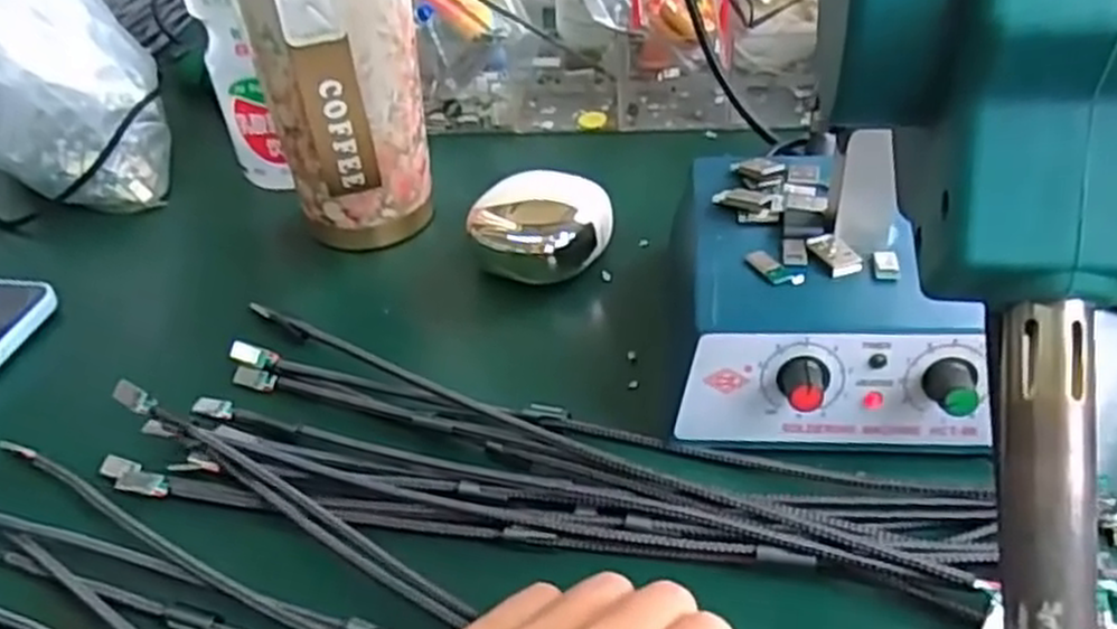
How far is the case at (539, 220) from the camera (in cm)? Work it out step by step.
Endpoints: (465, 226), (614, 226)
Physical span ~ 7.1 cm
Span in pixels = 614 - 465 = 149 px
Focal length ~ 880 px
Distance = focal length * physical span / span in pixels = 880 * 7.1 / 149 = 41.9 cm
